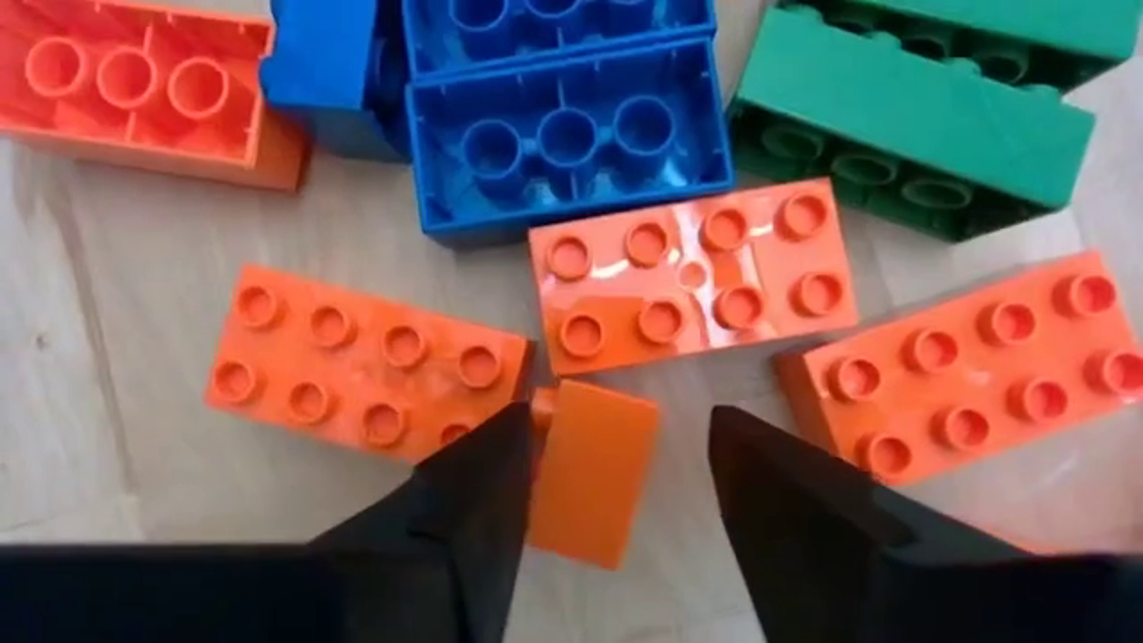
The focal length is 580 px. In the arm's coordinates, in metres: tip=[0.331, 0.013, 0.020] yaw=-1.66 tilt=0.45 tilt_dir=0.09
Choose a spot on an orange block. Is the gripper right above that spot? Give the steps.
Orange block: pixel (593, 468)
Where the gripper would land: (630, 422)
Gap right in the picture: about -0.006 m
Gap up in the picture: about -0.007 m
Picture right, in the arm's axes = (cos(yaw), sin(yaw)) = (cos(-1.66), sin(-1.66)) = (-0.089, -0.996)
Picture up, in the arm's axes = (-sin(yaw), cos(yaw)) = (0.996, -0.089)
Move = gap right * picture right + gap up * picture up = -0.006 * (-0.089, -0.996) + (-0.007) * (0.996, -0.089) = (-0.006, 0.007) m
Goal = tip + move = (0.331, 0.013) + (-0.006, 0.007) = (0.325, 0.020) m
Distance to move = sqrt((-0.006)^2 + 0.007^2) = 0.009 m
Lined up (within 0.02 m)? 0.009 < 0.02, so yes
